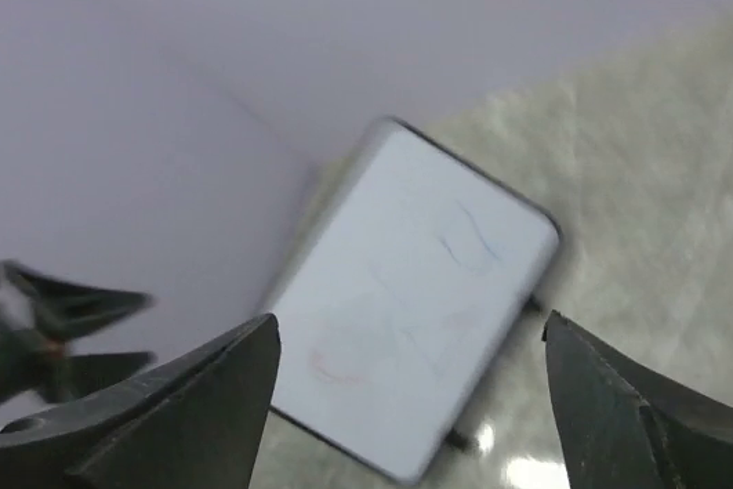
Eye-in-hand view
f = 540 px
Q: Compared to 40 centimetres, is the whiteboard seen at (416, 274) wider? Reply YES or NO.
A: NO.
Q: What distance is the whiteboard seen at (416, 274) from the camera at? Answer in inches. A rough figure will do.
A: 21 inches.
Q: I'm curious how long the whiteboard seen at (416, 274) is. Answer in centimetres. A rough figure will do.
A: 29 centimetres.
